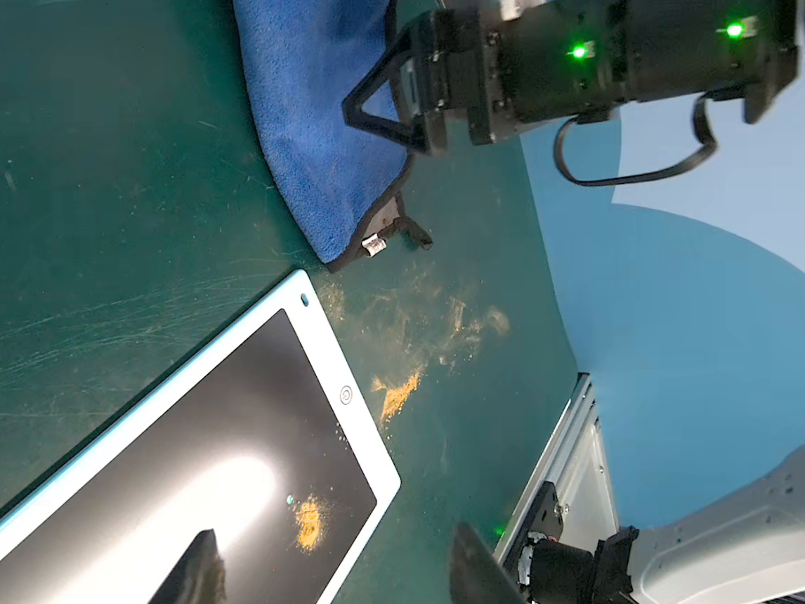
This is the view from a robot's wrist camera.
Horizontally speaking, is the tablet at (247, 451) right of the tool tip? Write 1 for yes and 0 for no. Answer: 0
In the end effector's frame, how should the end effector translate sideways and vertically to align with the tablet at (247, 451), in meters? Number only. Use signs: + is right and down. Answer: (-0.052, 0.131)
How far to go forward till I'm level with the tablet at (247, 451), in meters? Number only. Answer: 0.136
